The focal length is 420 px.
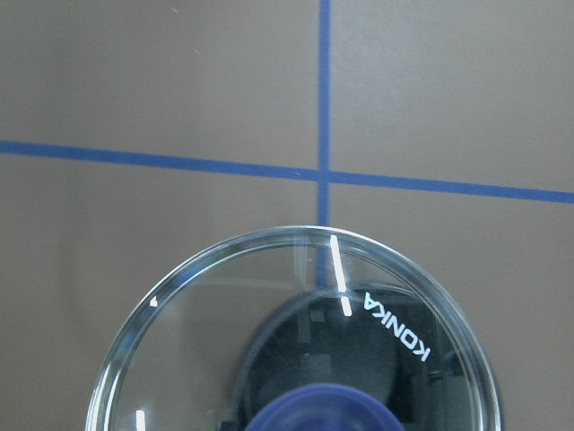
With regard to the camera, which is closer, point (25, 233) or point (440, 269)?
point (25, 233)

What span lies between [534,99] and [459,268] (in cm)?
18.1

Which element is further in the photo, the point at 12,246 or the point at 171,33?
the point at 171,33

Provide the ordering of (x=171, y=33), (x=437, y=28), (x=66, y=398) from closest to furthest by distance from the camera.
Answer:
(x=66, y=398) → (x=171, y=33) → (x=437, y=28)

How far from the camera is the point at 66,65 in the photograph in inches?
13.31

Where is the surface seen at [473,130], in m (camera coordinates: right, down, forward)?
(0.171, -0.079, 0.382)

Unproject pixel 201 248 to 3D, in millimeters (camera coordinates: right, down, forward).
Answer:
(-69, 25, 335)

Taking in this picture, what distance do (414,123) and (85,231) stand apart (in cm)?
29.2

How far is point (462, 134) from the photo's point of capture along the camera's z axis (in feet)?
1.245

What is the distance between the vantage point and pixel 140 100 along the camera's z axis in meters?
0.343

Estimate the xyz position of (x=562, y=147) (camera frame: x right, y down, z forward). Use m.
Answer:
(0.261, -0.066, 0.392)

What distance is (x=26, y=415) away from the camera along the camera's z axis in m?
0.304

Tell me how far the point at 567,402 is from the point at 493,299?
0.111 metres

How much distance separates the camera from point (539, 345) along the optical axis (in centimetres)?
36.5

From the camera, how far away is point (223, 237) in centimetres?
33.9

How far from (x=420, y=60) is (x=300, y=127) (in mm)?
131

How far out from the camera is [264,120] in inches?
13.99

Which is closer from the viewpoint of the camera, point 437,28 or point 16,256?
point 16,256

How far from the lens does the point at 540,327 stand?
368mm

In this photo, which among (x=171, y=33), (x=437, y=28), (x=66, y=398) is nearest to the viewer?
(x=66, y=398)

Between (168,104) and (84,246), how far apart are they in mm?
132

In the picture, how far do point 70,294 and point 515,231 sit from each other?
0.379 m

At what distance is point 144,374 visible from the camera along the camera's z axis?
30.0cm
